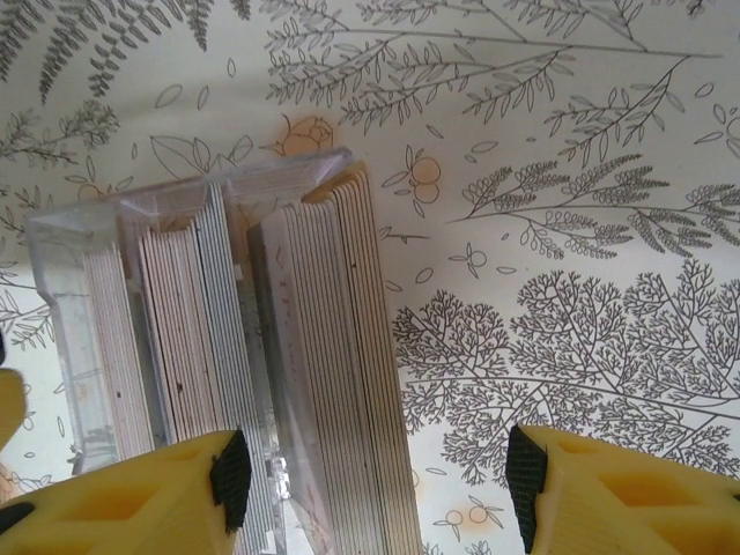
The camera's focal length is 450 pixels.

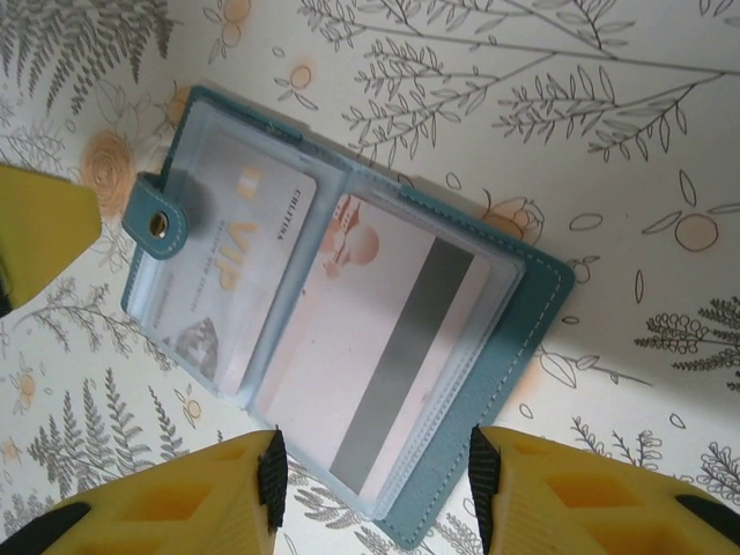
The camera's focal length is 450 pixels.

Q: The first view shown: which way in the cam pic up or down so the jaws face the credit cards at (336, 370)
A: In the camera picture, the vertical way to aim at the credit cards at (336, 370) is up.
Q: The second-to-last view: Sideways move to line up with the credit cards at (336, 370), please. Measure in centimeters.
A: The left/right displacement of the credit cards at (336, 370) relative to the tool tip is 0.9 centimeters to the left.
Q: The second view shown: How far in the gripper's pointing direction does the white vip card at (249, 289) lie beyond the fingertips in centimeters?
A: The fingertips would draw level with the white vip card at (249, 289) after a forward move of 7.5 centimeters.
